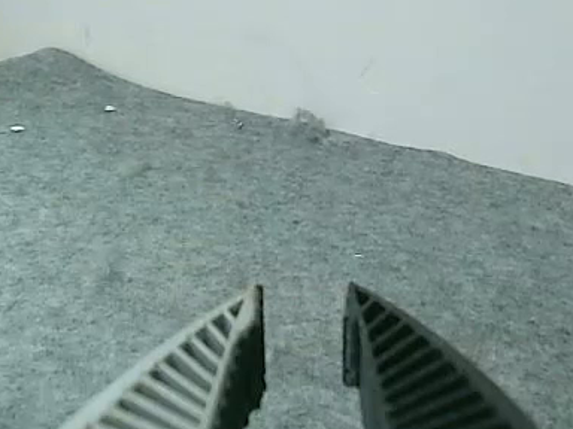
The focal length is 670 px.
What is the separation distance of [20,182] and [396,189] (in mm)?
242

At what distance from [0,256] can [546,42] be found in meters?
0.376

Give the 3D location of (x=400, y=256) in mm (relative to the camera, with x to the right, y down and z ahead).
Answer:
(69, 26, 402)

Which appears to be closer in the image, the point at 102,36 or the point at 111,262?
the point at 111,262

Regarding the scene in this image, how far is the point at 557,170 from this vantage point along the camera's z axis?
51.0 centimetres

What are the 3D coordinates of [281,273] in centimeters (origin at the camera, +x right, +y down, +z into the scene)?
(-0.3, 3.3, 37.9)

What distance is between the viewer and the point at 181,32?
0.556 metres

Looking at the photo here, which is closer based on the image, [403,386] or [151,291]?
[403,386]

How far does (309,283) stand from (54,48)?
0.369 metres

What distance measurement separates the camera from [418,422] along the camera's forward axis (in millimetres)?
90

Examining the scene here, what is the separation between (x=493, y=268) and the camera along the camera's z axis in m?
0.403

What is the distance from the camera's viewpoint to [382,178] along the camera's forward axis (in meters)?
0.470

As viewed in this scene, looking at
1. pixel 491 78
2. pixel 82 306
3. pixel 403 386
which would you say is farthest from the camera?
pixel 491 78

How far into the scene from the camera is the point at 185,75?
57.7 cm

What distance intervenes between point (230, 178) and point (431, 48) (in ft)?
0.596

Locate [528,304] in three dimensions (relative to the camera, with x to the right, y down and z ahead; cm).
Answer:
(13.9, 5.2, 38.0)

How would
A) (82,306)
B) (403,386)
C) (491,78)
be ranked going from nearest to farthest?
(403,386)
(82,306)
(491,78)

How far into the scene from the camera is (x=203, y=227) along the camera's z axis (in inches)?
16.10

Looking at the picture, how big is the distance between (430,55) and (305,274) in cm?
21.6

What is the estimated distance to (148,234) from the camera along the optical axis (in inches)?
15.66

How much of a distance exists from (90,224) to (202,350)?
1.032 feet

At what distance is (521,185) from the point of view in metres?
0.481
